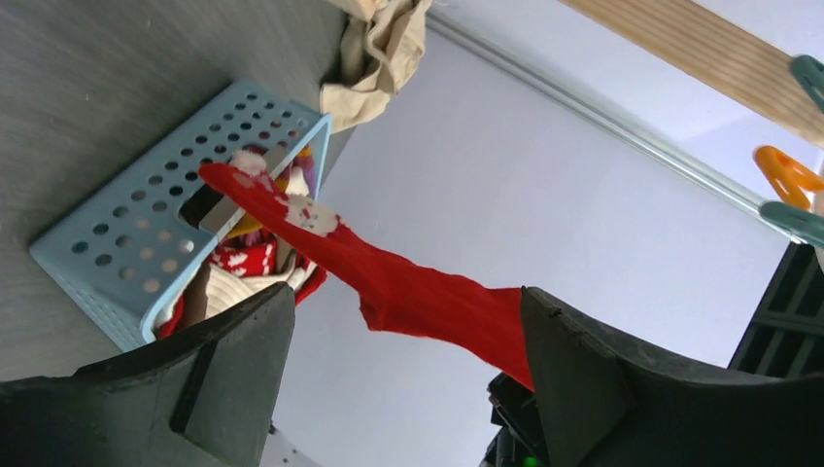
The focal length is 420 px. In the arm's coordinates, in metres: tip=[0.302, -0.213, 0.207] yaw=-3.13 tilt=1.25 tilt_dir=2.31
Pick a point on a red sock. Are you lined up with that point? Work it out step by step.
Red sock: at (422, 302)
Going straight down, the gripper lands: left of the picture
Offset right in the picture ≈ -0.014 m (as if seen from straight overhead; perspective puts the point's pixel right of the landing spot)
Offset up in the picture ≈ -0.053 m
Picture right, in the arm's axes = (cos(yaw), sin(yaw)) = (cos(-3.13), sin(-3.13)) = (-1.000, -0.012)
Picture up, in the arm's axes = (-sin(yaw), cos(yaw)) = (0.012, -1.000)
Move = offset right * picture right + offset up * picture up = -0.014 * (-1.000, -0.012) + (-0.053) * (0.012, -1.000) = (0.013, 0.053) m
New position = tip + move = (0.302, -0.213) + (0.013, 0.053) = (0.315, -0.160) m
Distance to move = sqrt(0.013^2 + 0.053^2) = 0.055 m
Lined up (within 0.02 m)? 0.055 >= 0.02, so no
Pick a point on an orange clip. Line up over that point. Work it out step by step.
Orange clip: at (791, 179)
Going straight down, the gripper lands: left of the picture
Offset right in the picture ≈ 0.179 m
Offset up in the picture ≈ -0.189 m
Picture right, in the arm's axes = (cos(yaw), sin(yaw)) = (cos(-3.13), sin(-3.13)) = (-1.000, -0.012)
Picture up, in the arm's axes = (-sin(yaw), cos(yaw)) = (0.012, -1.000)
Move = offset right * picture right + offset up * picture up = 0.179 * (-1.000, -0.012) + (-0.189) * (0.012, -1.000) = (-0.181, 0.187) m
New position = tip + move = (0.302, -0.213) + (-0.181, 0.187) = (0.121, -0.026) m
Distance to move = sqrt((-0.181)^2 + 0.187^2) = 0.260 m
Lined up before the move (within 0.02 m)? 0.260 >= 0.02, so no
